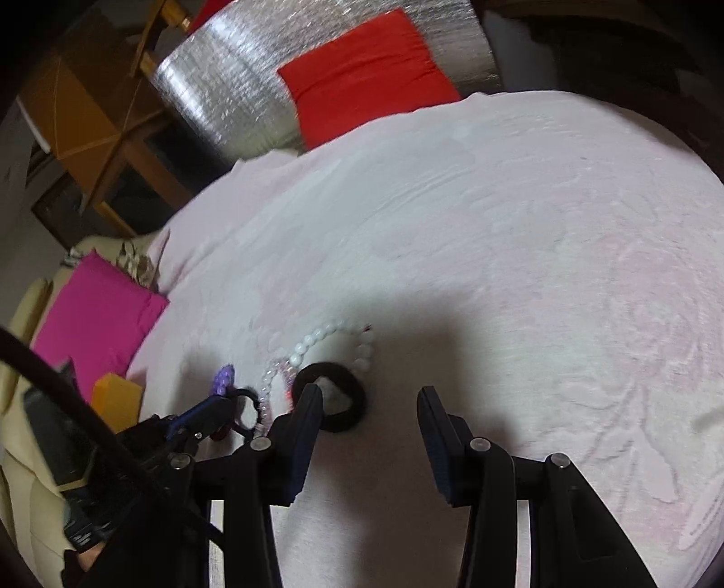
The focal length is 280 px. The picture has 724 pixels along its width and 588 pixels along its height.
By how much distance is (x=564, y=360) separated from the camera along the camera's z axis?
0.118m

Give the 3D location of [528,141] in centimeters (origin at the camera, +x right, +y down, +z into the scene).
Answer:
(18.2, -20.0, 22.6)

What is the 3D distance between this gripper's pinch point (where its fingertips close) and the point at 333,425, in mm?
43

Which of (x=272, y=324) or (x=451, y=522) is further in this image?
(x=272, y=324)

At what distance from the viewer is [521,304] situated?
14.6 cm

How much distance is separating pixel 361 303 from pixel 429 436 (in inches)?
4.84

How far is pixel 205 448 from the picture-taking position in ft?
0.668

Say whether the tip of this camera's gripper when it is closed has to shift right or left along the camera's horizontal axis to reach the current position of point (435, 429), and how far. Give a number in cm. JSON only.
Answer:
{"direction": "right", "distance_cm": 2.3}

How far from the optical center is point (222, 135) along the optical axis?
2.385 feet

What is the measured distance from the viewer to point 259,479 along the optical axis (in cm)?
6.3

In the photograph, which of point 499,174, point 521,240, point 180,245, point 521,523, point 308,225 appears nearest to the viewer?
point 521,523

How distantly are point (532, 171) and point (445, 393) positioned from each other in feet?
0.713

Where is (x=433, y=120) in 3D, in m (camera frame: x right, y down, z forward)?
(0.107, -0.317, 0.352)

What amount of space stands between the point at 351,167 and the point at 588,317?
357 mm

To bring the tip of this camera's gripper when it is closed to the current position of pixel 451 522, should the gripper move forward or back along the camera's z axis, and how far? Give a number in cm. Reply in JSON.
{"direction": "back", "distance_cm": 2.7}

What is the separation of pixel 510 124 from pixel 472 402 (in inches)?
13.86

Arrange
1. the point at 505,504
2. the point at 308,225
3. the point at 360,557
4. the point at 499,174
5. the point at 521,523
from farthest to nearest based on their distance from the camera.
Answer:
the point at 308,225, the point at 499,174, the point at 360,557, the point at 521,523, the point at 505,504

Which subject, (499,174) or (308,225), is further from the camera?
(308,225)

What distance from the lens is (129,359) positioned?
1.416 ft

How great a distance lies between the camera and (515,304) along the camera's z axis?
0.484 feet

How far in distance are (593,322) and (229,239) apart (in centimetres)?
53.1

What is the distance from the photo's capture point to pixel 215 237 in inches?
19.06

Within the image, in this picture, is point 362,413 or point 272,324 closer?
point 362,413

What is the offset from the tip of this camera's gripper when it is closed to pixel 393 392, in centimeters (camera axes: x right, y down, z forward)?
(1.4, 0.5, 2.5)

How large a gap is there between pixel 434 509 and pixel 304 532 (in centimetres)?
8.1

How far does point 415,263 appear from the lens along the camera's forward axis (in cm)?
19.9

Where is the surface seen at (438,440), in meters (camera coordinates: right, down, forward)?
(0.024, 0.040, 0.084)
